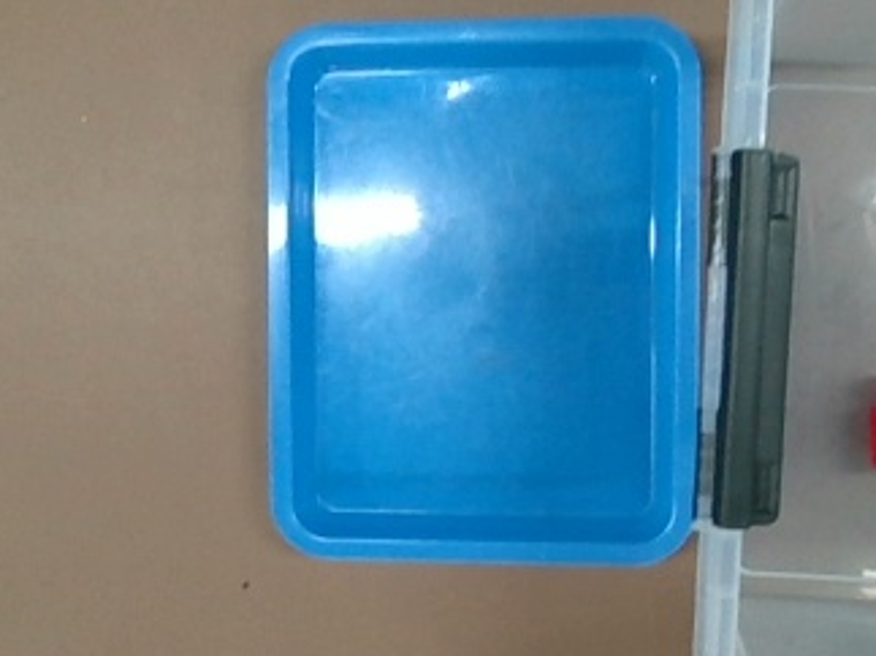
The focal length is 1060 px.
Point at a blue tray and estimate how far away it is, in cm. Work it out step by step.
Position in the image: (486, 242)
Edges: (484, 23), (484, 559)
Span in the image = 559 - 23 = 536 px
Actual span: about 32.8 cm
Distance = focal length * actual span / span in the image = 1060 * 32.8 / 536 = 64.9 cm
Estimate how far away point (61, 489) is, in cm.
69.6
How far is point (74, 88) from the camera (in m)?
0.682
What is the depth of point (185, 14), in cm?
67.4
